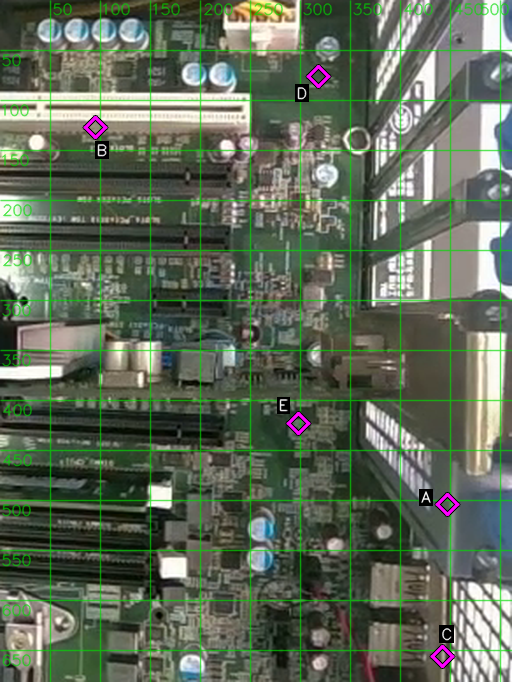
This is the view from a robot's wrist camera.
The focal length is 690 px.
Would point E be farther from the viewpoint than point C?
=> yes
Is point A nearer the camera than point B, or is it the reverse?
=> Pretty sure it's point A.
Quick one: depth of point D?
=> Around 22.3 centimeters.
